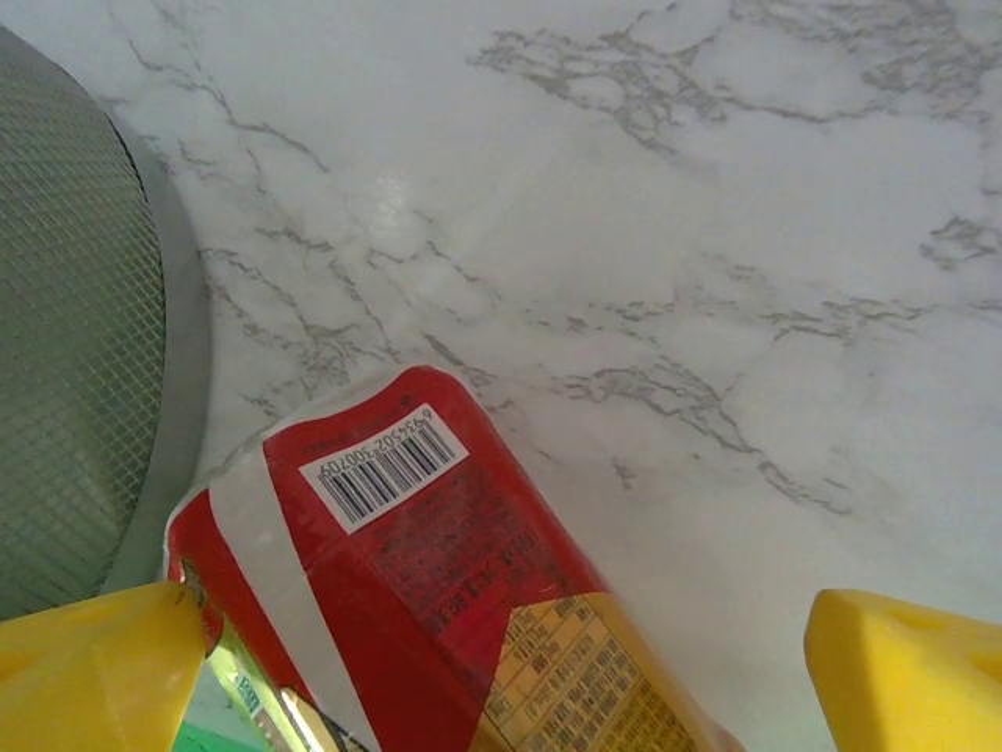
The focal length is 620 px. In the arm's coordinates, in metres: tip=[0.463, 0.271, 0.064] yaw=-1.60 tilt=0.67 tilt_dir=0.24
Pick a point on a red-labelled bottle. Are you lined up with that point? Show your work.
Red-labelled bottle: at (423, 580)
Going straight down, the gripper lands at: (504, 619)
Error right in the picture ≈ -0.008 m
Error up in the picture ≈ 0.007 m
Picture right, in the arm's axes = (cos(yaw), sin(yaw)) = (cos(-1.60), sin(-1.60)) = (-0.029, -1.000)
Picture up, in the arm's axes = (-sin(yaw), cos(yaw)) = (1.000, -0.029)
Move = error right · picture right + error up · picture up = -0.008 · (-0.029, -1.000) + 0.007 · (1.000, -0.029) = (0.007, 0.008) m
New position = tip + move = (0.463, 0.271) + (0.007, 0.008) = (0.470, 0.279) m
Distance to move = √(0.007² + 0.008²) = 0.011 m
Lined up (within 0.02 m)? 0.011 < 0.02, so yes
